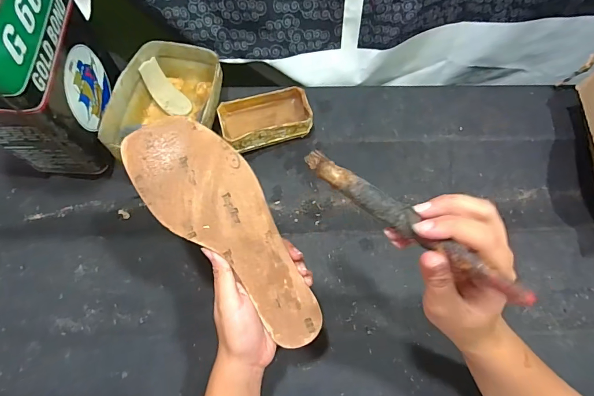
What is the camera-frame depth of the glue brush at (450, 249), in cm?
23.4
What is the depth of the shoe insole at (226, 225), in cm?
33.2
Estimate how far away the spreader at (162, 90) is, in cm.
55.0
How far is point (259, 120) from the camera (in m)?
0.52
